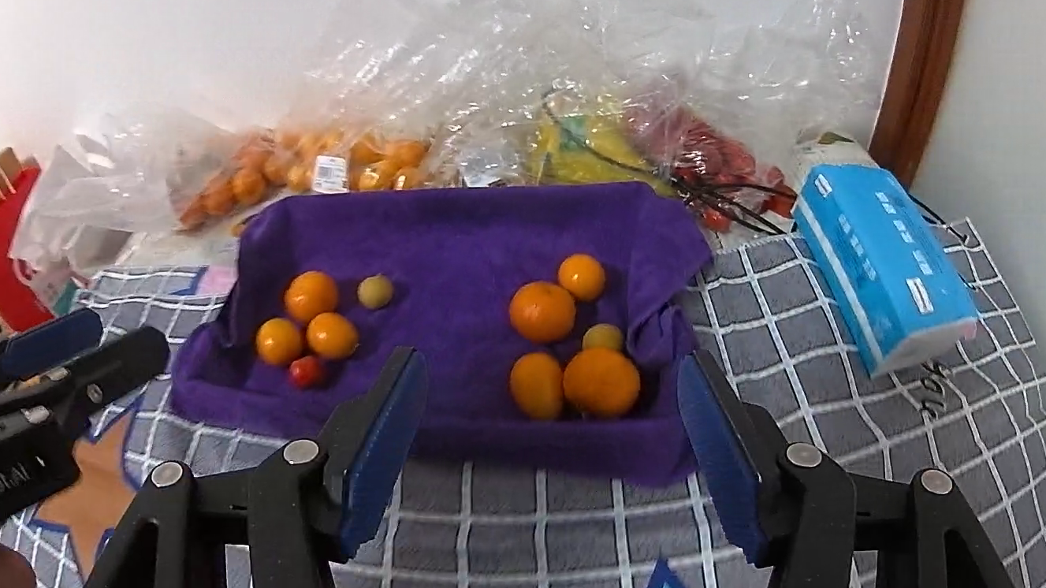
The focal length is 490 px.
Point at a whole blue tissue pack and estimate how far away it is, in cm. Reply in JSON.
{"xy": [904, 303], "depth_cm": 24.2}
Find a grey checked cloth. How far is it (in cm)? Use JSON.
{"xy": [488, 573], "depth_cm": 20.9}
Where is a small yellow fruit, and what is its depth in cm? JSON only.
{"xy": [374, 292], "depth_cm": 33.9}
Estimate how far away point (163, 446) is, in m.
0.24
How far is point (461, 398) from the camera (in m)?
0.29
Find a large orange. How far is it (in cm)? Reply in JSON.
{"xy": [536, 381], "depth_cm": 26.8}
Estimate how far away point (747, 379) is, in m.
0.29
